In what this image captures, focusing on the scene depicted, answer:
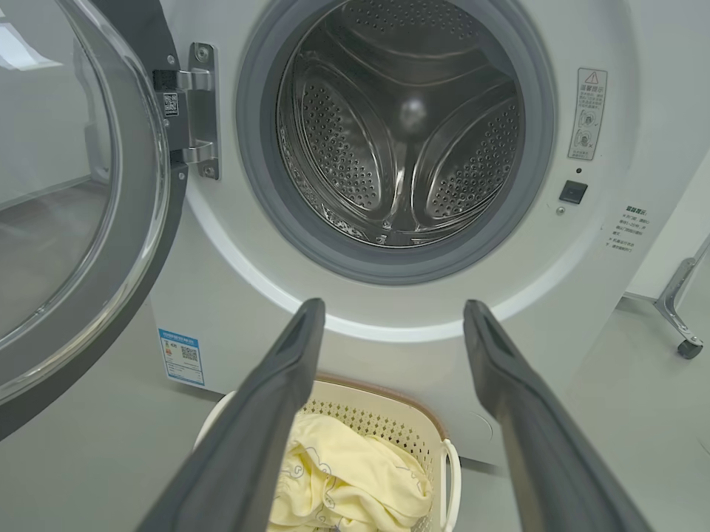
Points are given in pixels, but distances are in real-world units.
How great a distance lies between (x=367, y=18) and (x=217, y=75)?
0.16 metres

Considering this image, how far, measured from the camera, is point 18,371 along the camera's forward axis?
22.9cm

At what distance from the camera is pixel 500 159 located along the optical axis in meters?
0.35

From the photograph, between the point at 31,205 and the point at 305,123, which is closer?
the point at 31,205

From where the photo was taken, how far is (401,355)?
48.4 centimetres

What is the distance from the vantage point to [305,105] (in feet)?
1.30

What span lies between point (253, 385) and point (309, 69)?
368mm

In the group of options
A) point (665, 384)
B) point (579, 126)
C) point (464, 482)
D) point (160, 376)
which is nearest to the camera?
point (579, 126)

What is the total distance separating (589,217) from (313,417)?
401 millimetres

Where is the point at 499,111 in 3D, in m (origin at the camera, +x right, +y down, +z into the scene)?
(0.140, -0.151, 0.338)

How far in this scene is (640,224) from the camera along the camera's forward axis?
0.33m

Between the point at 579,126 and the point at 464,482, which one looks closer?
the point at 579,126

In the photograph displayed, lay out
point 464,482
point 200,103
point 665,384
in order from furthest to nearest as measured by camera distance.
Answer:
point 665,384 → point 464,482 → point 200,103

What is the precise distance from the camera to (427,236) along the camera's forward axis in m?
0.44

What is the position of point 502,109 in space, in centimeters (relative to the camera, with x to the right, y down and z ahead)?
(14.2, -15.2, 33.5)

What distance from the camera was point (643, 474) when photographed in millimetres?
602

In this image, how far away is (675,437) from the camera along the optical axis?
0.68m

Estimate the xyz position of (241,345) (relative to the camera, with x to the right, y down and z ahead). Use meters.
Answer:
(-0.161, 0.114, 0.542)

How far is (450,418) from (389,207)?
1.044 feet

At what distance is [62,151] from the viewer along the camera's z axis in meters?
0.27

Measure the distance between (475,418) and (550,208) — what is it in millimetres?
318

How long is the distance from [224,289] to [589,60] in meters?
0.47

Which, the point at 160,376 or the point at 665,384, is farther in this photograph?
the point at 665,384
